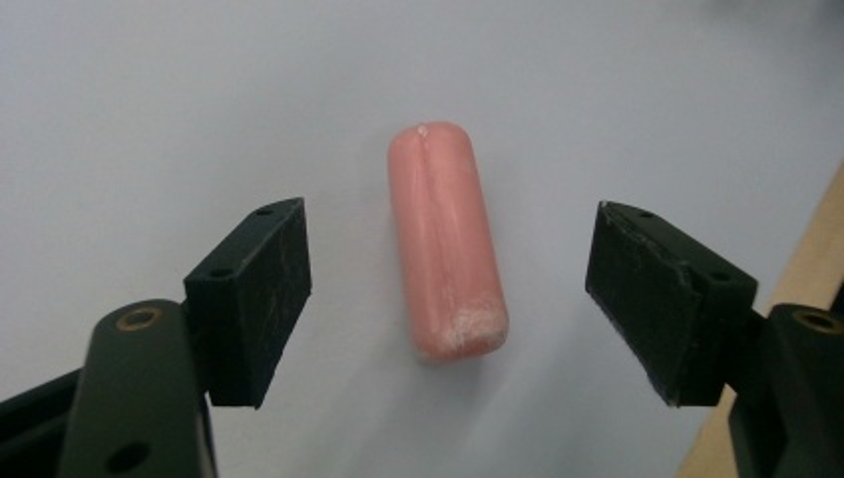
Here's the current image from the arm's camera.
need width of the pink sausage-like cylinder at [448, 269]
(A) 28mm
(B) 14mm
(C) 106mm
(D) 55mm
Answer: (A)
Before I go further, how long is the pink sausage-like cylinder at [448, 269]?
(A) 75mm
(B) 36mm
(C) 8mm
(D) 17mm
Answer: (A)
